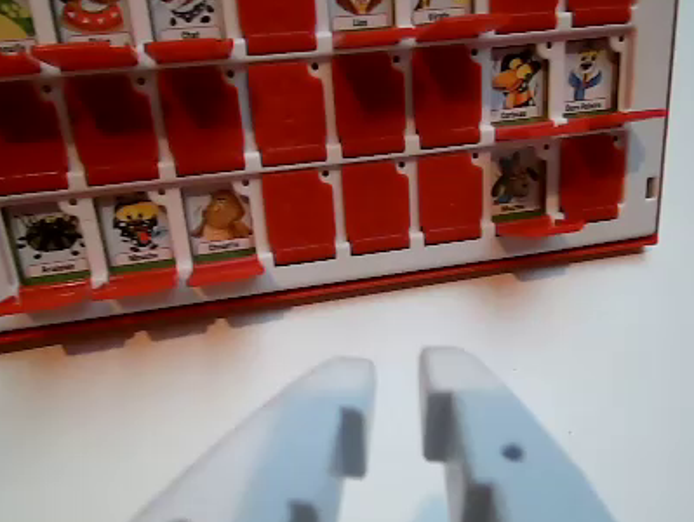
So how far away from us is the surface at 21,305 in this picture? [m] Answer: 0.216 m.
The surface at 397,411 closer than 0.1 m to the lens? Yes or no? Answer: No.
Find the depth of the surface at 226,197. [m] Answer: 0.237 m.
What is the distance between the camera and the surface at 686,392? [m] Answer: 0.246 m.
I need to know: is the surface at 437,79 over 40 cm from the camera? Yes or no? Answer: No.
